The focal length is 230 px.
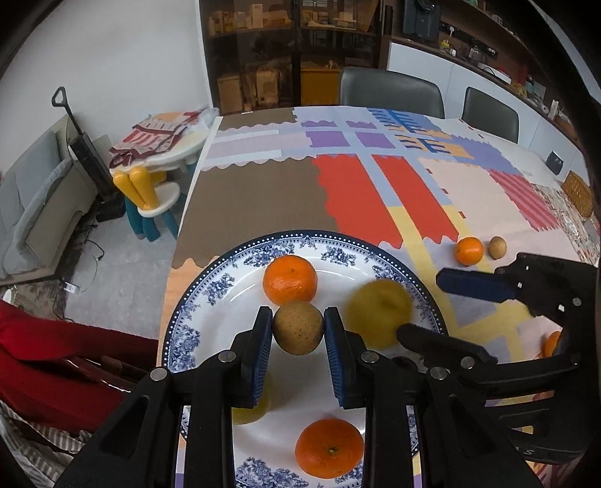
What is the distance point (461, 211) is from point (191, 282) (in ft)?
1.10

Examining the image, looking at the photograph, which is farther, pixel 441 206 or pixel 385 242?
pixel 441 206

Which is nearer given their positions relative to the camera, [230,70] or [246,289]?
[246,289]

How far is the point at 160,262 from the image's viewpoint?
1.08 m

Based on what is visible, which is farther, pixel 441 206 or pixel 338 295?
pixel 441 206

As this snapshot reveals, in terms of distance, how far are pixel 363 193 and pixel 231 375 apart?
9.80 inches

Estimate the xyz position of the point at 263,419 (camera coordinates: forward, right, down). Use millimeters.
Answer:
(126, -23, 110)

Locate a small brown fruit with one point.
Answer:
[498, 248]

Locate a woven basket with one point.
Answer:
(579, 193)

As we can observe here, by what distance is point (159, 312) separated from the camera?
3.023ft

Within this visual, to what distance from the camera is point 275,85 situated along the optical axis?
0.95 metres

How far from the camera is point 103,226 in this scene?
1262 millimetres

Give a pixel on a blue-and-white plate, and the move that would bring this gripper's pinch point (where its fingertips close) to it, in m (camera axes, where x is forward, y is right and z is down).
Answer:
(210, 285), offset (0.048, -0.071, -0.010)

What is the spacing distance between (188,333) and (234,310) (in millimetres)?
41

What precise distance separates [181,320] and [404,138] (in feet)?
1.51

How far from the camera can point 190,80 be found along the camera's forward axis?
963 millimetres

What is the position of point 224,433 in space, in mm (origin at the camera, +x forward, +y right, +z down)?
(44, -19, 46)

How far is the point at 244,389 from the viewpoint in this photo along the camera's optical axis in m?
0.07

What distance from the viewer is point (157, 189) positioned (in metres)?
1.00

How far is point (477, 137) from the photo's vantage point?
45.4cm

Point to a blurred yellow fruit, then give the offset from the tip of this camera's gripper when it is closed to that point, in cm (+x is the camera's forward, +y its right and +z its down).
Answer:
(379, 312), offset (1.0, 5.3, 0.2)
